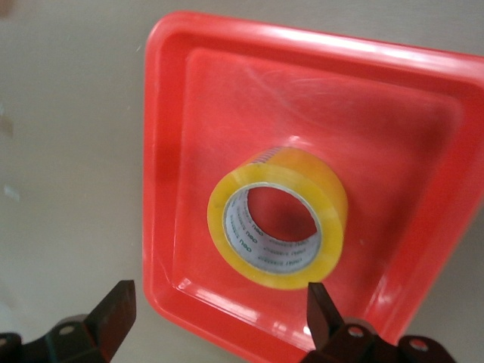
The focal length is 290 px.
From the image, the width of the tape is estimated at 119 mm.
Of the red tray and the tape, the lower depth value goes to the red tray.
